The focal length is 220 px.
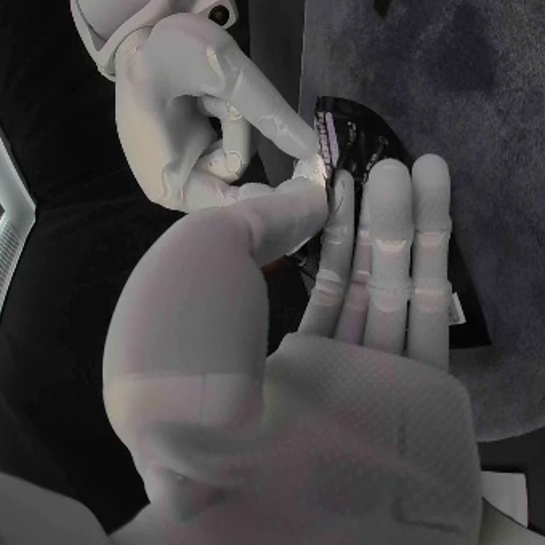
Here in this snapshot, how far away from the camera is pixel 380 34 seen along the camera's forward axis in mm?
88

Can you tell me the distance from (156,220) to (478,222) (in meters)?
1.141

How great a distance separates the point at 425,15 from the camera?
57 millimetres

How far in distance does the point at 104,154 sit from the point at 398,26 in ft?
4.341

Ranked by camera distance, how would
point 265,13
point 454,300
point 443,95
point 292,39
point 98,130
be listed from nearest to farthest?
point 443,95, point 454,300, point 292,39, point 265,13, point 98,130

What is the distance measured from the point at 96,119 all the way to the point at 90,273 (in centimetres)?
60.7

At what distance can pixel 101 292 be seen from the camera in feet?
2.598

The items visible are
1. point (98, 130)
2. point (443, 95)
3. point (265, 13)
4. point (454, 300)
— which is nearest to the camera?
point (443, 95)

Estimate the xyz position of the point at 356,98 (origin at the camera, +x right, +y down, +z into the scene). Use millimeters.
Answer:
(63, -103, 133)

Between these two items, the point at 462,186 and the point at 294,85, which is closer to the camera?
the point at 462,186

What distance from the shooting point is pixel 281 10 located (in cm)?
21.2

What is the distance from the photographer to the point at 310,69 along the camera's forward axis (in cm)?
18.8

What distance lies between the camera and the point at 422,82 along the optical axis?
0.077m

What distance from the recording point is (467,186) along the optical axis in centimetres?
7.2

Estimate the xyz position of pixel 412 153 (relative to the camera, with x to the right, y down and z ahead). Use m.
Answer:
(0.081, -0.053, 0.101)

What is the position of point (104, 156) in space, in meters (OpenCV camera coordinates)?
(-0.909, -0.459, 0.897)

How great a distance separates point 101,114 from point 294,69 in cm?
110.7

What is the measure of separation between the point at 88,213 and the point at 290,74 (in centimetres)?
120.7

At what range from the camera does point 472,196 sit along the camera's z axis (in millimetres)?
71

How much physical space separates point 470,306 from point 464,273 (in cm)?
1.5

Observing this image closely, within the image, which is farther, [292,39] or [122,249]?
[122,249]

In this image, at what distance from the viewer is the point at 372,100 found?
118mm

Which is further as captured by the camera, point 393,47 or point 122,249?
point 122,249
